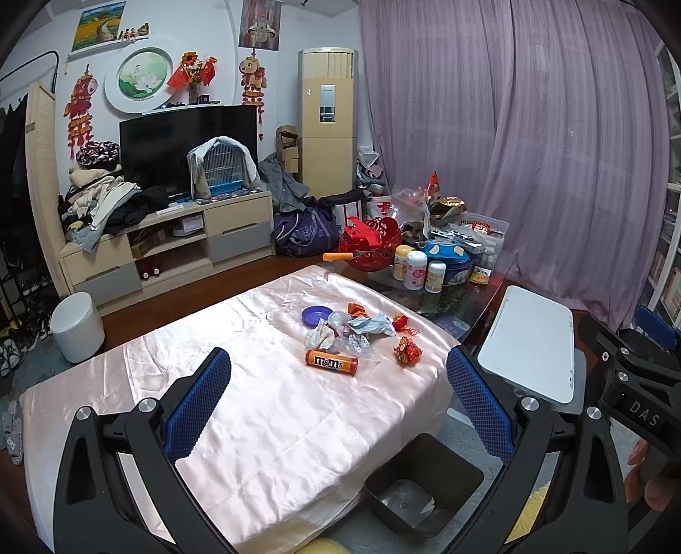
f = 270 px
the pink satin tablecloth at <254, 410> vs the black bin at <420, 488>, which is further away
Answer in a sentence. Looking at the pink satin tablecloth at <254, 410> and the black bin at <420, 488>, the one further back is the black bin.
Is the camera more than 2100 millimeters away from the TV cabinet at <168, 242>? No.
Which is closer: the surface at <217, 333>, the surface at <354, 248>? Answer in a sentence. Out of the surface at <217, 333> and the surface at <354, 248>, closest to the camera is the surface at <217, 333>.
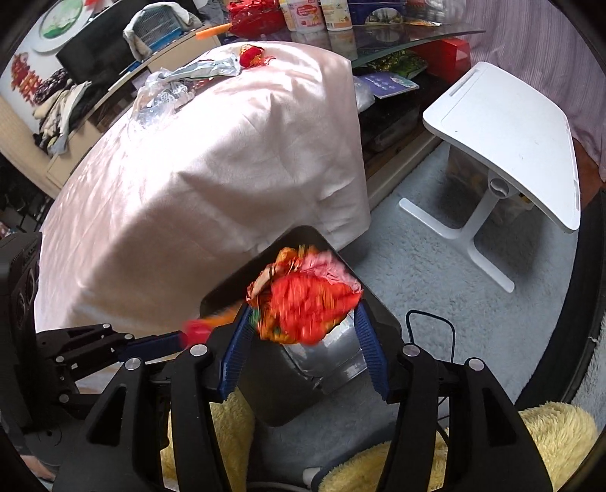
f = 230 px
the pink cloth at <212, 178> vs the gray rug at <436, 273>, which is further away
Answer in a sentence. Looking at the pink cloth at <212, 178> and the gray rug at <436, 273>, the one further back is the gray rug.
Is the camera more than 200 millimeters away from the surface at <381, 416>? Yes.
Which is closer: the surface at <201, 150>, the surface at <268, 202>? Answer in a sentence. Out of the surface at <201, 150> and the surface at <268, 202>, closest to the camera is the surface at <201, 150>.
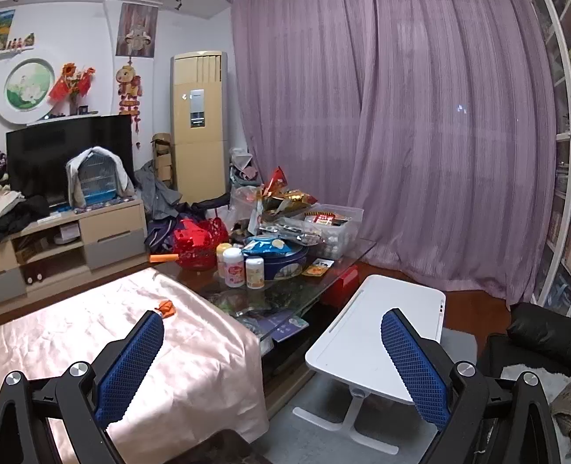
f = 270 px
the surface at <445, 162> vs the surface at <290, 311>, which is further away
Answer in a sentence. Looking at the surface at <445, 162> and the surface at <290, 311>, the one further back is the surface at <445, 162>.
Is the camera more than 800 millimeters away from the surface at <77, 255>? Yes.
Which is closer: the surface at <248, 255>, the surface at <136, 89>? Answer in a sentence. Out of the surface at <248, 255> and the surface at <136, 89>, closest to the camera is the surface at <248, 255>.
